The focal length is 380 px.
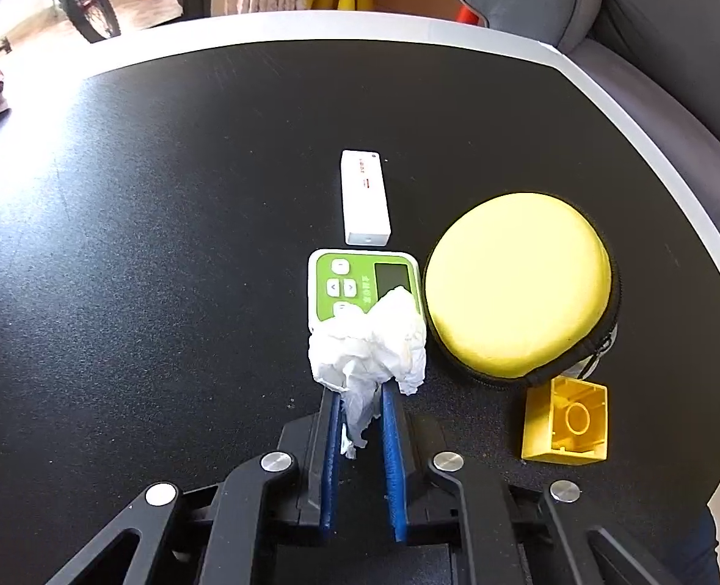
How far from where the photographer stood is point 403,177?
20.1 cm

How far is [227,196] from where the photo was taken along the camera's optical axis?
17.4cm

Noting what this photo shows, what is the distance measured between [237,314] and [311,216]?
6.1cm

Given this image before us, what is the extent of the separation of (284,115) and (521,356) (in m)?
0.195

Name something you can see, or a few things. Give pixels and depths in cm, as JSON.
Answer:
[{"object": "crumpled tissue", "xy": [370, 352], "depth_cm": 10.9}, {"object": "green timer", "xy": [364, 284], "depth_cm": 15.2}, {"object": "black table", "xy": [113, 251], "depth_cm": 14.9}]

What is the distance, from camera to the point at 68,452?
0.337 ft

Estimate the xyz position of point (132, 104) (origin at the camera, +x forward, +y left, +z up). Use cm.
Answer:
(20.6, 16.1, 13.4)

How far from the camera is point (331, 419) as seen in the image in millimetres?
96

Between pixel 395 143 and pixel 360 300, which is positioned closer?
pixel 360 300

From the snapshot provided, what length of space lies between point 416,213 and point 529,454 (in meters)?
0.126

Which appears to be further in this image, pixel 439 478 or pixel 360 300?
pixel 360 300

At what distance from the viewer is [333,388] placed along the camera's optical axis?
107mm

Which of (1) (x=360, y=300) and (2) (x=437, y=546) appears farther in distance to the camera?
(1) (x=360, y=300)

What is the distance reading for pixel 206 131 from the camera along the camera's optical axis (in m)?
0.198

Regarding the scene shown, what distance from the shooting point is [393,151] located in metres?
0.212

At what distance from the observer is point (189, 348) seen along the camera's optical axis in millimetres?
134

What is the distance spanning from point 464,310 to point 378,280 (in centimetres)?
3.9

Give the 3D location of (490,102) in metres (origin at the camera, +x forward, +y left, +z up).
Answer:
(0.270, -0.107, 0.158)
